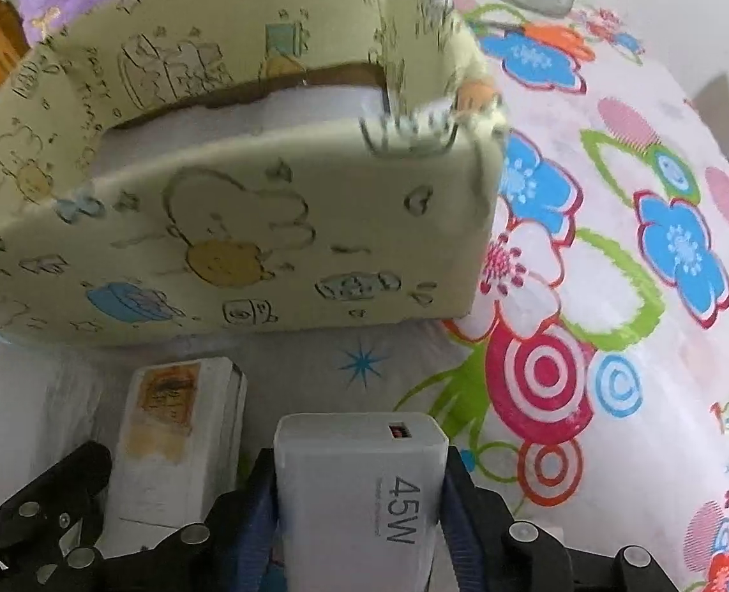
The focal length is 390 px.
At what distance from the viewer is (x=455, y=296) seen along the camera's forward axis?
4.69 inches

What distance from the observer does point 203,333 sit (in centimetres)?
14.0

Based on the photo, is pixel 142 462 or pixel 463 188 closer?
pixel 463 188

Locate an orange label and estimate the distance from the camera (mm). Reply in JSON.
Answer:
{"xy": [170, 432], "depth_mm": 113}

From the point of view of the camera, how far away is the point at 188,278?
0.313 feet

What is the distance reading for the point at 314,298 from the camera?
0.116 meters

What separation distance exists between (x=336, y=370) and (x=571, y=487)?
10.6 centimetres

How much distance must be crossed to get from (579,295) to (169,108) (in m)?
0.243

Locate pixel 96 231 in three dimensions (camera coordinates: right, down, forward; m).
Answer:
(-0.057, -0.016, 0.070)

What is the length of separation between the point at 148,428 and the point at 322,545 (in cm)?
7.3

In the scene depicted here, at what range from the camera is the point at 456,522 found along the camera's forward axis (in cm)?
7.9

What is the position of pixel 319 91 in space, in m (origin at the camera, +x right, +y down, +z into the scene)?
(-0.024, -0.116, 0.200)

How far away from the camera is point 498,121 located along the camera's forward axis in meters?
0.065

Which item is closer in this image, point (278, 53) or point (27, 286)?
point (27, 286)

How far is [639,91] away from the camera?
231 mm

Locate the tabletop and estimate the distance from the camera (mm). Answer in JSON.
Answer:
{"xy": [649, 370], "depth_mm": 144}

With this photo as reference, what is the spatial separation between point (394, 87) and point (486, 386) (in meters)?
0.131

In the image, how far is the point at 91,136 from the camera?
0.585 feet

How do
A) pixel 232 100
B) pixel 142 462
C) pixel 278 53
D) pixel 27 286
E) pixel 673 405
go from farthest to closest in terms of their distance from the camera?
pixel 232 100 > pixel 278 53 > pixel 673 405 > pixel 142 462 > pixel 27 286
